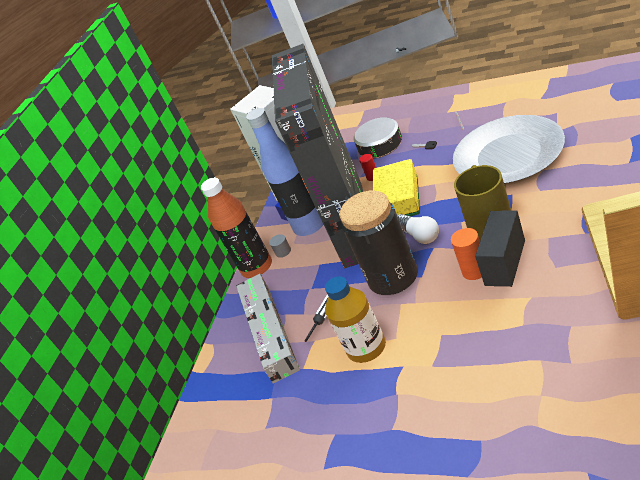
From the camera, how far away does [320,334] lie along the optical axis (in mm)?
1117

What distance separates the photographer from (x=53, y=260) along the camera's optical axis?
132.6cm

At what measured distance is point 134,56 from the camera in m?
1.59

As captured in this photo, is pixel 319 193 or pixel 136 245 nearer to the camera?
pixel 319 193

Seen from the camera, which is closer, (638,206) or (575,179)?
(638,206)

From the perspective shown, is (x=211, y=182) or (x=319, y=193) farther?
(x=211, y=182)

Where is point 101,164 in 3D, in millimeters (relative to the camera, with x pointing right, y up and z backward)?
(-414, 143, -1464)

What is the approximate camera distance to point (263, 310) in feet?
3.75

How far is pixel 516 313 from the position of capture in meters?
1.01

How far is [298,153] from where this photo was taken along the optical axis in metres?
1.07

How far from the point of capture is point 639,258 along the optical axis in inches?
33.75

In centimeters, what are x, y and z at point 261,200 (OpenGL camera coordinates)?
(-20.5, 13.8, -270.6)

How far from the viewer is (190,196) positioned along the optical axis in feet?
5.67

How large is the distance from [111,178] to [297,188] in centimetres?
43.8

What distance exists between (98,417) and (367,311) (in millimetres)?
639

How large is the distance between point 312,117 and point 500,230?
0.30 meters

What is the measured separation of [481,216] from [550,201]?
0.12m
